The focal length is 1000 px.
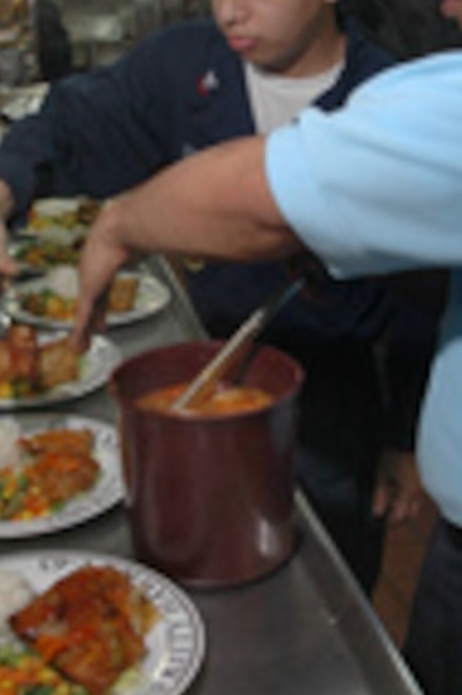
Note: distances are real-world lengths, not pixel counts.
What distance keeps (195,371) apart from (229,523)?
32 centimetres

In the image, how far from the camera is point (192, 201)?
4.34 feet

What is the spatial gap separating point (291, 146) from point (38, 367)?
47.7 inches

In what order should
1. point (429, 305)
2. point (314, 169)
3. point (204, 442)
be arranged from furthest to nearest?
point (429, 305), point (204, 442), point (314, 169)

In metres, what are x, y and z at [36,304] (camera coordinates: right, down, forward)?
(-0.56, -0.12, 2.86)

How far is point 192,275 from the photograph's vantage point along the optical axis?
2934mm

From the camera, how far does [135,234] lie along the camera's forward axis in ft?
4.68

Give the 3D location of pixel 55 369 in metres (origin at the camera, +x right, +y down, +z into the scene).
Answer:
(-0.40, 0.05, 2.27)

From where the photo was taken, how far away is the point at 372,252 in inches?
46.9

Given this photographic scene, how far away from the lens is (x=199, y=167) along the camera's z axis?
4.32 ft

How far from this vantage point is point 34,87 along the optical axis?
791cm

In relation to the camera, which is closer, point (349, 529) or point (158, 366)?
point (158, 366)

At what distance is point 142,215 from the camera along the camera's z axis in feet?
4.59

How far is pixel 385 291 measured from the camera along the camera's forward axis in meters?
2.53

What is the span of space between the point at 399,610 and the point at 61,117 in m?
2.25

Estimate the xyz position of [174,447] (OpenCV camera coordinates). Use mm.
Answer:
(-80, 140, 1397)

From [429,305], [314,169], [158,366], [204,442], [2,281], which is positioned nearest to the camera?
[314,169]

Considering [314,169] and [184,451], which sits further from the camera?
[184,451]

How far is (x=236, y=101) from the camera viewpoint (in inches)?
99.9

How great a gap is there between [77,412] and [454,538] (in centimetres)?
89

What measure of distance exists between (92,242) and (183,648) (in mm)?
601

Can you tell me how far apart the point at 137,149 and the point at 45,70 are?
6.47 metres

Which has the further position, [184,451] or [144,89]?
[144,89]
